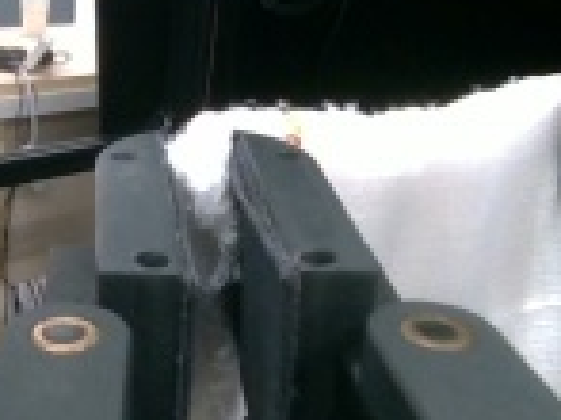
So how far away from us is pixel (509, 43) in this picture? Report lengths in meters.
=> 1.164
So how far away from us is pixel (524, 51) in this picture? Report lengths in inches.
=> 45.5
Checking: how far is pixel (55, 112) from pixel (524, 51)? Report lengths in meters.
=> 0.799
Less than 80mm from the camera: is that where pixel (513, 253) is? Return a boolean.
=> false
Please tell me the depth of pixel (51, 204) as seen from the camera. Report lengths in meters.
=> 1.517
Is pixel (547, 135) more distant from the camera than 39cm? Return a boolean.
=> false
